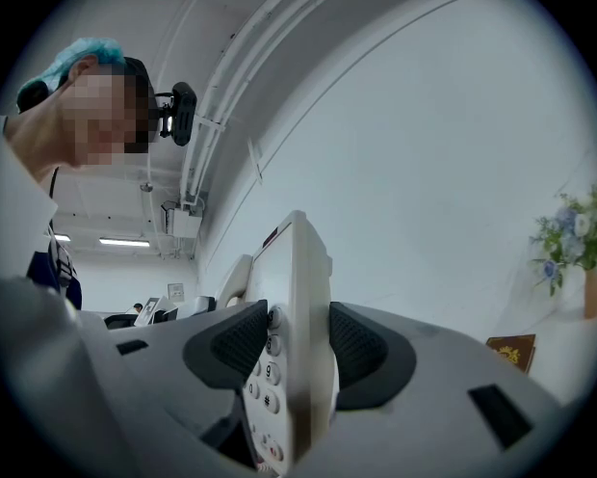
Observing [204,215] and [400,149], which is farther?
[204,215]

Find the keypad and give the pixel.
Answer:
[260,401]

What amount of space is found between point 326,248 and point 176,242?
4630 mm

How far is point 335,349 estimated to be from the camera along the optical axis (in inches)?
3.29

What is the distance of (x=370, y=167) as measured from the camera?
517 mm

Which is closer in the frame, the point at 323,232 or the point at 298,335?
the point at 298,335

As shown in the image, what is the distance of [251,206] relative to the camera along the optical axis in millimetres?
1264

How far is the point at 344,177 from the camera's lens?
0.606m

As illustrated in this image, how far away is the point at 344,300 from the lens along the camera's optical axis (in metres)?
0.583

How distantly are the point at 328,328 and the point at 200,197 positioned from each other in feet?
11.537

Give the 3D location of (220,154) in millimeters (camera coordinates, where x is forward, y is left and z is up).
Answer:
(2120, 1345, 1458)

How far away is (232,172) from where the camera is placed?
177.8 centimetres

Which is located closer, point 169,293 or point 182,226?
point 182,226

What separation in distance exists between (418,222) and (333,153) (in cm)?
49.6

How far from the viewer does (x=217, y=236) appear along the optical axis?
2142mm

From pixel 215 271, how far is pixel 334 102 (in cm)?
263.0

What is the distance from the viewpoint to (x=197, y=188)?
1.774 m

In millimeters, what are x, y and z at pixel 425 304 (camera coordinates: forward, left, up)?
(362, -407, -213)
